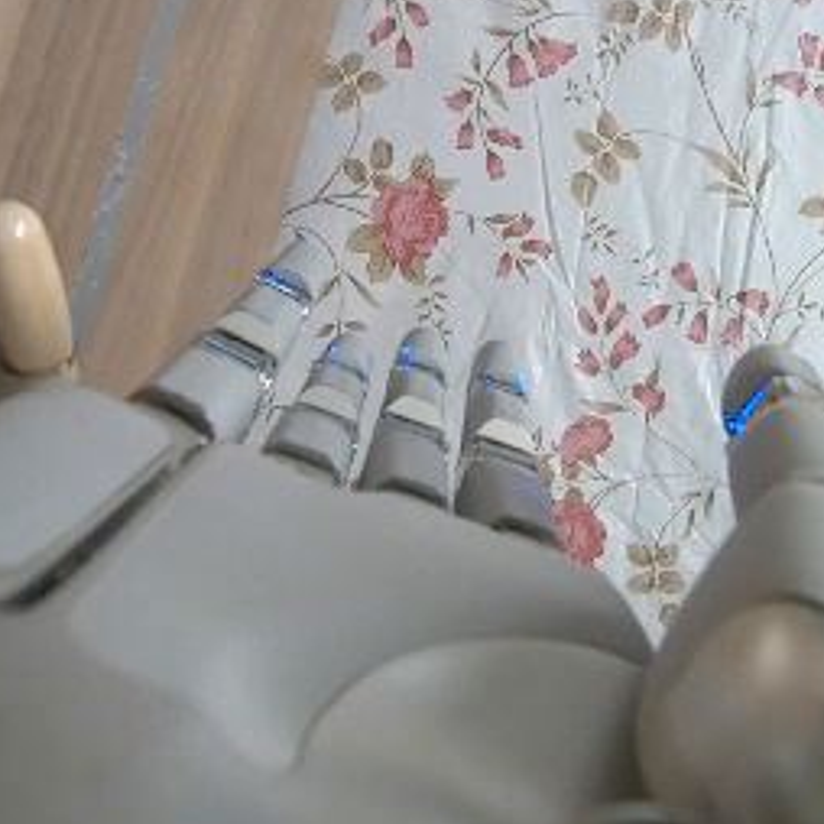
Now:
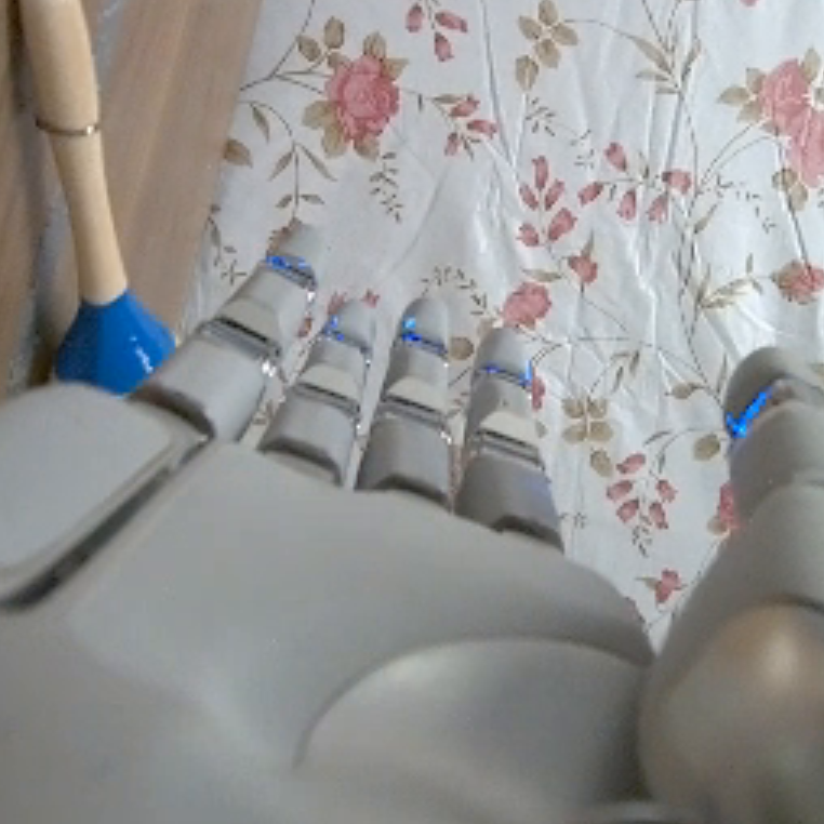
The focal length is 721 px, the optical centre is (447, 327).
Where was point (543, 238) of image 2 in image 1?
[604, 365]
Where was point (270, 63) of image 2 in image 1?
[316, 186]
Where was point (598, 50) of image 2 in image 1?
[663, 163]
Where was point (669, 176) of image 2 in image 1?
[744, 296]
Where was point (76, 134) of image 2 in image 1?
[46, 374]
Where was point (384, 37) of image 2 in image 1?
[433, 156]
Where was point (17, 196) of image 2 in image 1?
out of view
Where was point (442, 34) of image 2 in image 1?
[495, 151]
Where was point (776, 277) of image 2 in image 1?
out of view
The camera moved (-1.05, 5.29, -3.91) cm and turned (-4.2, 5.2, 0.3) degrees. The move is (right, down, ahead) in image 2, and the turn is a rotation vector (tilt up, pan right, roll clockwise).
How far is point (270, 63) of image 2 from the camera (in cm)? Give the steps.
In image 1: (316, 186)
Lens distortion: small, but non-square pixels can throw off triangulation
Estimated depth ≈ 54.6 cm
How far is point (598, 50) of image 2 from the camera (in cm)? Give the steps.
In image 1: (663, 163)
Lens distortion: small, but non-square pixels can throw off triangulation
Estimated depth ≈ 59.2 cm
